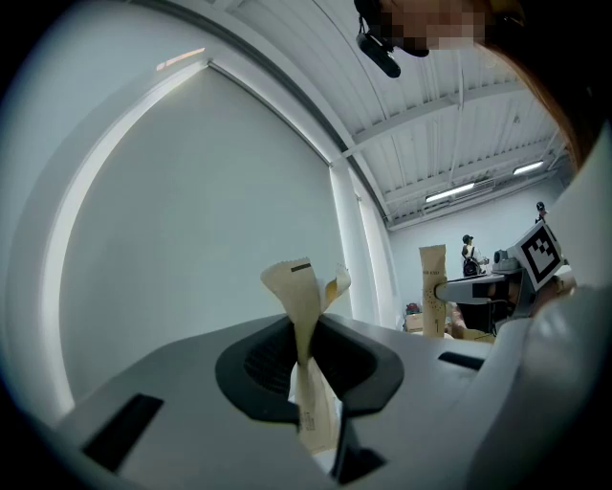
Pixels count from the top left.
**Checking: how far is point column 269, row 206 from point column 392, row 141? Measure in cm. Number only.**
234.1

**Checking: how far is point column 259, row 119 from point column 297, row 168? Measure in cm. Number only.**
48.8

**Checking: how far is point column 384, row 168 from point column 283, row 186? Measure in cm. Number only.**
247.7

